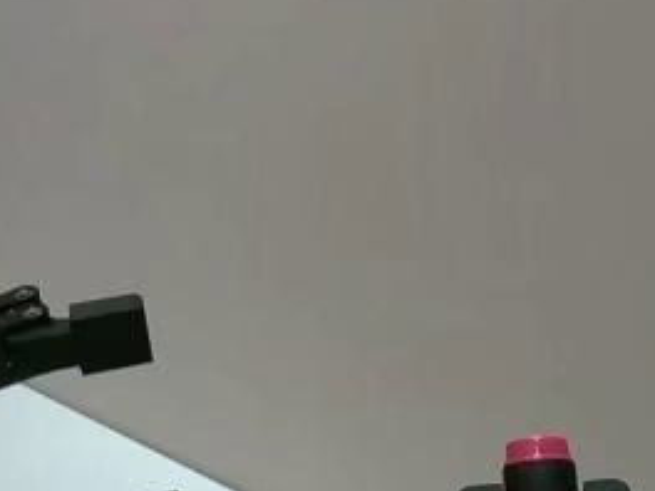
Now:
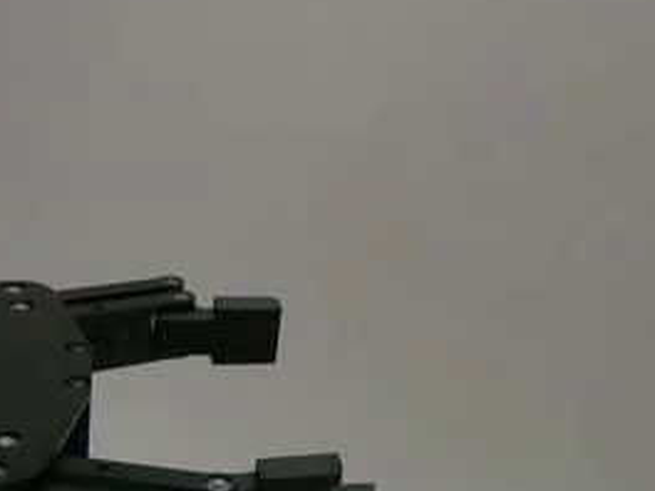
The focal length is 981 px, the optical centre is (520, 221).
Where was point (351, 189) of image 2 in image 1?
[271, 118]
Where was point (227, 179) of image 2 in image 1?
[151, 120]
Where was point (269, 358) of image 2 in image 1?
[145, 357]
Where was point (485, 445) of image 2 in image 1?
[444, 369]
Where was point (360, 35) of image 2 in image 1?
out of view
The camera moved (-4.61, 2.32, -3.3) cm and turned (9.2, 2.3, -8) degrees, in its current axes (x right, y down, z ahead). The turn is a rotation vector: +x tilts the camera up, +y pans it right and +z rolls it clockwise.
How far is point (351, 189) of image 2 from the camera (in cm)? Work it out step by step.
Match in image 1: (271, 118)
Lens distortion: small
Corrected for the turn = (271, 118) rotated by (-9.2, -2.3, 8) degrees = (236, 239)
Disparity in x = 236 - 351 = -115 px
Pixels from centre = 236 - 520 = -284 px
Depth = (focal length × move right - pixels from centre × move ahead) / disparity = (981 × (-4.61) - (-284) × (-3.3)) / (-115) = (-4522.41 - 937.2) / (-115) = -5459.61 / (-115) = 47.5 cm
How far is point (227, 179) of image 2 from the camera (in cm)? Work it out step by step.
Match in image 1: (151, 120)
Lens distortion: small
Corrected for the turn = (151, 120) rotated by (-9.2, -2.3, 8) degrees = (115, 224)
Disparity in x = 115 - 227 = -112 px
Pixels from centre = 115 - 520 = -405 px
Depth = (focal length × move right - pixels from centre × move ahead) / disparity = (981 × (-4.61) - (-405) × (-3.3)) / (-112) = (-4522.41 - 1336.5) / (-112) = -5858.91 / (-112) = 52.3 cm
